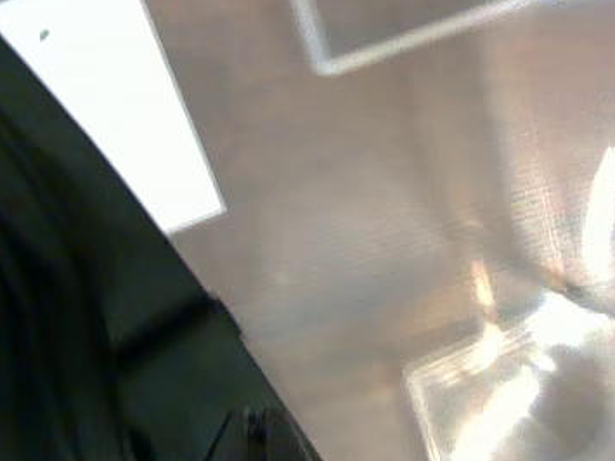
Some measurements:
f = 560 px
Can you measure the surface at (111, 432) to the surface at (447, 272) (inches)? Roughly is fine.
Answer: ~5 inches
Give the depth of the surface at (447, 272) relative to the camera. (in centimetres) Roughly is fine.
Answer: ~19 centimetres
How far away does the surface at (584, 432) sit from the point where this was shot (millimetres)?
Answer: ~221 millimetres
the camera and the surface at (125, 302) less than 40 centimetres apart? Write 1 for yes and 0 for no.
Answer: 1
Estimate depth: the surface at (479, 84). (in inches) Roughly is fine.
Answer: ~7 inches
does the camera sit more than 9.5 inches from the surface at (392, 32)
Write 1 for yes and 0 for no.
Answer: 0
